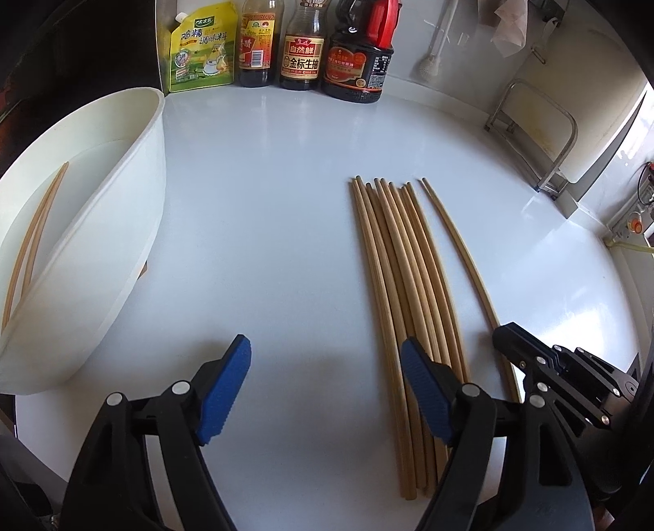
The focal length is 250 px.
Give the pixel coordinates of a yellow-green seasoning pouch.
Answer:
(202, 47)

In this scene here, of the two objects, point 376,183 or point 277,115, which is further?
point 277,115

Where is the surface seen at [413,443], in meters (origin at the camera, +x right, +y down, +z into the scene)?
(0.049, 0.095, 0.111)

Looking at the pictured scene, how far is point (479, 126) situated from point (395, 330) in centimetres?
55.1

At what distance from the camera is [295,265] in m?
0.160

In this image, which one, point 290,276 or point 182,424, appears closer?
point 182,424

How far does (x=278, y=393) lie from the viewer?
11.9cm

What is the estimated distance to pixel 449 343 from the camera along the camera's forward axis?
5.64 inches

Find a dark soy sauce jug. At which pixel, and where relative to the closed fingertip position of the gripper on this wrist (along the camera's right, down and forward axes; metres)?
(360, 61), offset (0.049, -0.340, 0.130)

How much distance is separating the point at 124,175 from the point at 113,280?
5.4 centimetres

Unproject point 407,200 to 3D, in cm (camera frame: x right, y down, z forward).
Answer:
(7.2, -6.5, 20.8)

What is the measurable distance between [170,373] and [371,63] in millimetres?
419

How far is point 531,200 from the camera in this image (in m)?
0.287

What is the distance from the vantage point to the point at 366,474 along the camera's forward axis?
0.102 m

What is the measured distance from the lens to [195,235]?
15.9 cm

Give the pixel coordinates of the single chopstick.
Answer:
(457, 244)

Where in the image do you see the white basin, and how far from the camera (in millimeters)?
(122,228), 92 millimeters

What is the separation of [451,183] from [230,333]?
26.4 centimetres

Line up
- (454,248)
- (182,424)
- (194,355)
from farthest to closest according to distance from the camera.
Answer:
(454,248), (194,355), (182,424)

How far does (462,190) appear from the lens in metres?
0.244

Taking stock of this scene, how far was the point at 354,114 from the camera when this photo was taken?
295mm
